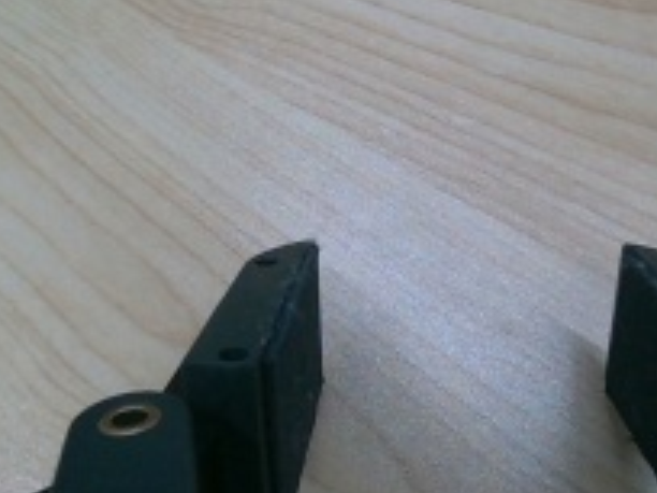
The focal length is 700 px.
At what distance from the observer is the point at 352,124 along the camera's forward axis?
0.137 m

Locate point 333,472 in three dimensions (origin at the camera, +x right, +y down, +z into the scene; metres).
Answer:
(0.001, 0.033, 0.102)

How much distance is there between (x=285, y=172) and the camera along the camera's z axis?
5.20 inches

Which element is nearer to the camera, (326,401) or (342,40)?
(326,401)

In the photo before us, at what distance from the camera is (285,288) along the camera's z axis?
8.4 centimetres

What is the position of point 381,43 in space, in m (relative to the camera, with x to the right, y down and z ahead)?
(0.012, -0.042, 0.148)

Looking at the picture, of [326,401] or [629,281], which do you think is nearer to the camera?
[629,281]

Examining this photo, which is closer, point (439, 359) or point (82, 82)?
point (439, 359)

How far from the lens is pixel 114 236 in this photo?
128 mm

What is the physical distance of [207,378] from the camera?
0.068 meters

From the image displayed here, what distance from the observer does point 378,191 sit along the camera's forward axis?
0.128m

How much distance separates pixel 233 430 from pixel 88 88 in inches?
3.96

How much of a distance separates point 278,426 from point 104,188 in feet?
0.253

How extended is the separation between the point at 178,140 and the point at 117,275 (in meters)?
0.030

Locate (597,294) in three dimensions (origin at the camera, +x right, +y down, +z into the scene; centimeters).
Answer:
(4.5, 0.8, 11.2)

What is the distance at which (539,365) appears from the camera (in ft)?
0.351

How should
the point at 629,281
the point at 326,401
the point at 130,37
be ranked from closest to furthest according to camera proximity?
1. the point at 629,281
2. the point at 326,401
3. the point at 130,37

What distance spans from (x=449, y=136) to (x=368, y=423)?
5.8 centimetres

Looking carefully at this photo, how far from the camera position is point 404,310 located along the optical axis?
11.4 cm

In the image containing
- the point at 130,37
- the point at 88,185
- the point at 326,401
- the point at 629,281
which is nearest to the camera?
the point at 629,281

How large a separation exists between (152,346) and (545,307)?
64mm

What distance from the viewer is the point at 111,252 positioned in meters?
0.126

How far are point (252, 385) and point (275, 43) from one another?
3.93 inches
